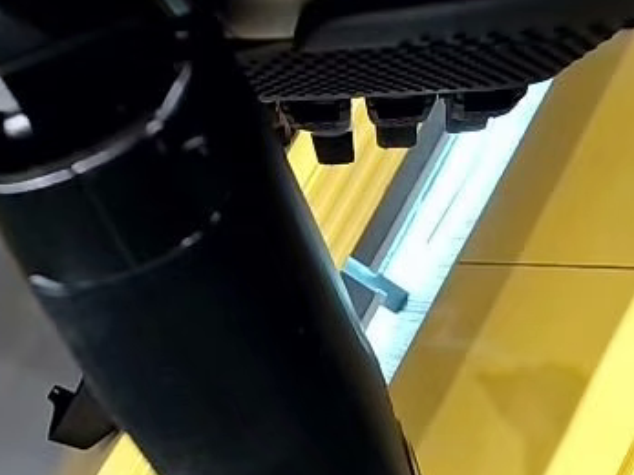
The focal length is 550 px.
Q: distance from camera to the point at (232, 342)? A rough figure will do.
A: Looks like 6 cm.
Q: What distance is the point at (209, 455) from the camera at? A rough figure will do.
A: 6 cm, roughly.
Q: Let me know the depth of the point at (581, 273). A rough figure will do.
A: It's about 57 cm away.
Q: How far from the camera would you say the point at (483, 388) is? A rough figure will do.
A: Roughly 59 cm from the viewpoint.
